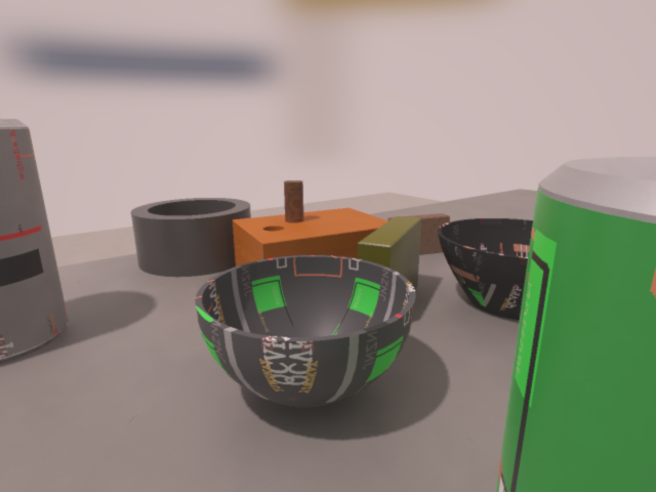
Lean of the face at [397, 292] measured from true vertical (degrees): 6
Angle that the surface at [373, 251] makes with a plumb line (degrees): 0
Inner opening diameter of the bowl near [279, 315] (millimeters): 90
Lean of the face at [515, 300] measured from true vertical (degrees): 32
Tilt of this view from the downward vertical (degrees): 74
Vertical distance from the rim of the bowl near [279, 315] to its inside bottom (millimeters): 44
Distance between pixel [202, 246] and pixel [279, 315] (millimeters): 138
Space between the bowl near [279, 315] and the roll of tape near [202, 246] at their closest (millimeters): 126
